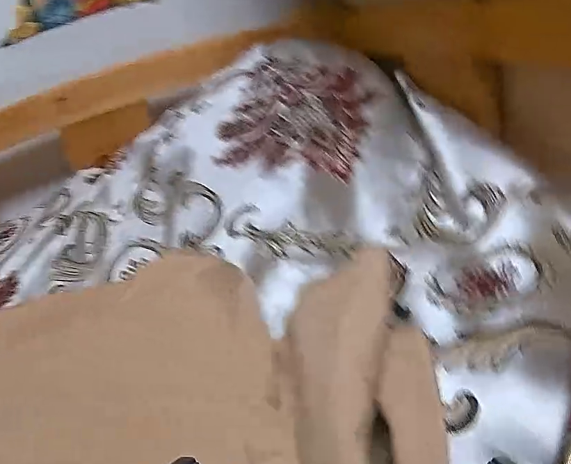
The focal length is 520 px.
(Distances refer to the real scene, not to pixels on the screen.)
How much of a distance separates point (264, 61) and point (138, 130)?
0.222 meters

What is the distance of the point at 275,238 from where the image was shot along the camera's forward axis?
15.08 inches

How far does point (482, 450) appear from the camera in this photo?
0.499 feet

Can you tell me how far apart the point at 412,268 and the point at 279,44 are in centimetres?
37.7

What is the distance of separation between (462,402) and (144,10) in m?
0.713

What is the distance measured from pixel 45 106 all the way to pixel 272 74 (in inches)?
12.82

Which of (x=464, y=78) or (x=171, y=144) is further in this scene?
(x=171, y=144)

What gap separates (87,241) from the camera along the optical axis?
48.2 centimetres

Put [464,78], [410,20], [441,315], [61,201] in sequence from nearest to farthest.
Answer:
[441,315] < [464,78] < [410,20] < [61,201]

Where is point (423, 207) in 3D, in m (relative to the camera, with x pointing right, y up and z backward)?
(0.104, 0.020, -0.389)

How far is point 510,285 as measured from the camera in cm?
24.2

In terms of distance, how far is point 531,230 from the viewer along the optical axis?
281 mm

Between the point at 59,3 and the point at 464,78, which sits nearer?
the point at 464,78

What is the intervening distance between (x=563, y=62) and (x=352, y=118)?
0.214 metres

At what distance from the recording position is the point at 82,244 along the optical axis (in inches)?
18.90

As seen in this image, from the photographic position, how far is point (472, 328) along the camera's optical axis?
22.0 centimetres

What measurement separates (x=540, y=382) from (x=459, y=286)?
108 millimetres

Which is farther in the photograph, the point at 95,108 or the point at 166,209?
the point at 95,108

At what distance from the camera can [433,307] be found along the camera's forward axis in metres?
0.258

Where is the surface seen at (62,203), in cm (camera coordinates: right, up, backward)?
(-27.7, 4.6, -61.0)

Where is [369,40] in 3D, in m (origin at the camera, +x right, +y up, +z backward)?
(0.093, 0.231, -0.588)

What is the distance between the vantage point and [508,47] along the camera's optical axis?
35.7 cm

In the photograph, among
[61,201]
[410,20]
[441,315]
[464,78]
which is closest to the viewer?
[441,315]
